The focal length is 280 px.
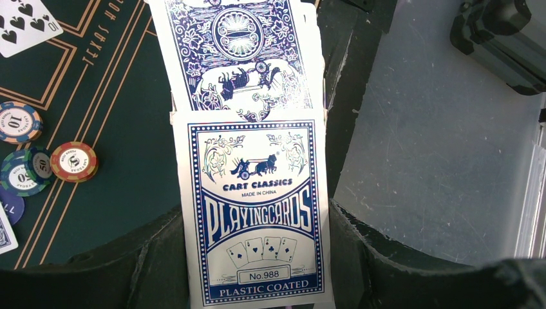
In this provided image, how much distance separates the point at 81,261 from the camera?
0.07 meters

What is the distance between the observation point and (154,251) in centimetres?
8.2

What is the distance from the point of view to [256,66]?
0.12 m

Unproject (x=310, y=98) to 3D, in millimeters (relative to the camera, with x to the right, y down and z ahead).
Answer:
(14, -26, 123)

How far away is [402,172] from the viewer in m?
0.44

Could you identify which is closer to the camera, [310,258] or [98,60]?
[310,258]

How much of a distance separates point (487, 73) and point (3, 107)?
715 mm

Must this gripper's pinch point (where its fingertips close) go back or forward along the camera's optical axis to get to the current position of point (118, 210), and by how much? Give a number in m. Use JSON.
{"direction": "forward", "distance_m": 0.167}

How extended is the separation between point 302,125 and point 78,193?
0.30m

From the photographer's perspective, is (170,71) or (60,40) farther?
(60,40)

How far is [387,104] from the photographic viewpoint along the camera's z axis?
43.9cm

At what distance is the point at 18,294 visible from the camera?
42 millimetres

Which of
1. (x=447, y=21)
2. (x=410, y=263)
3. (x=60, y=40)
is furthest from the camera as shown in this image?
(x=447, y=21)

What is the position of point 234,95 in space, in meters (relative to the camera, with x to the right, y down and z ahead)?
(-0.018, -0.025, 0.114)

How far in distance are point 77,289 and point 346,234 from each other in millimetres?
75

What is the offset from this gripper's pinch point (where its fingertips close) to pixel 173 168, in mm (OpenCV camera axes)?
(-119, -10, 188)

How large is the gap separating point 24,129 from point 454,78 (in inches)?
24.24

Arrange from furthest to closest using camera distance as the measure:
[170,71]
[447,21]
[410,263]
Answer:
1. [447,21]
2. [170,71]
3. [410,263]

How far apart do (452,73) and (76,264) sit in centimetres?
57.9

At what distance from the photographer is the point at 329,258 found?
118mm

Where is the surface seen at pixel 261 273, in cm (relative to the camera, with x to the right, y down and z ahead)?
(-0.7, 5.0, 11.8)

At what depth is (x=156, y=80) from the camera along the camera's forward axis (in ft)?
1.10

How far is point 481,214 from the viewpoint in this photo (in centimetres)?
48.8

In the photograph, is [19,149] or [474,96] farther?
[474,96]

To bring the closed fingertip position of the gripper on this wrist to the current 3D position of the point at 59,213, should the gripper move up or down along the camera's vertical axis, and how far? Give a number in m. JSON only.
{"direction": "down", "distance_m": 0.037}

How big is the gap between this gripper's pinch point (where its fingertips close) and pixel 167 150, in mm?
228

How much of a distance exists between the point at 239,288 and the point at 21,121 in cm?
29.8
